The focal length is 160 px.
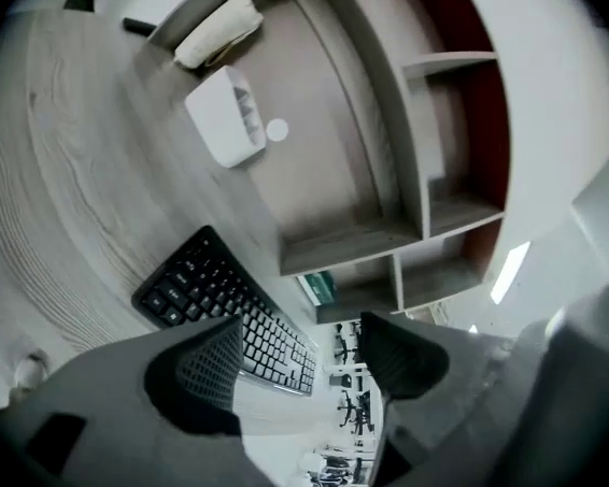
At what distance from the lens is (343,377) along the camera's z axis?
2239 mm

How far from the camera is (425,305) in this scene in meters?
0.396

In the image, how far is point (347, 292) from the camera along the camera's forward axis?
57.0cm

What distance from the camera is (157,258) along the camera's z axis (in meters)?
0.154

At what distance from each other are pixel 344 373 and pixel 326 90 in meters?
3.437

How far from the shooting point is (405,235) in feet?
1.030

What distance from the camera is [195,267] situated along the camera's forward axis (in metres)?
0.201

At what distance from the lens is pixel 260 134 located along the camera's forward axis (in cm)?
31.2

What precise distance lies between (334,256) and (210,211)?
27.1 centimetres

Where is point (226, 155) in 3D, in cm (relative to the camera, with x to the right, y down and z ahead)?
(-15.2, -17.0, 27.3)

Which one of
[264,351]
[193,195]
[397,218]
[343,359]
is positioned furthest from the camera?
[343,359]

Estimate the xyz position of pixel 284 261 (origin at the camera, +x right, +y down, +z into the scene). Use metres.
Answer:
(-0.054, 0.050, 0.435)

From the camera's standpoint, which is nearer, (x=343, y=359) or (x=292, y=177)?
(x=292, y=177)

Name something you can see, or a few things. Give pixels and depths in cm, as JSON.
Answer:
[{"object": "keyboard", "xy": [201, 282], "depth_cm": 20.5}]

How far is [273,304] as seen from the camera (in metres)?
0.349

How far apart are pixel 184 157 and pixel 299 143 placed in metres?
0.237

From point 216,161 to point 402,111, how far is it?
340mm

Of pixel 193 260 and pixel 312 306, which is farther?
pixel 312 306
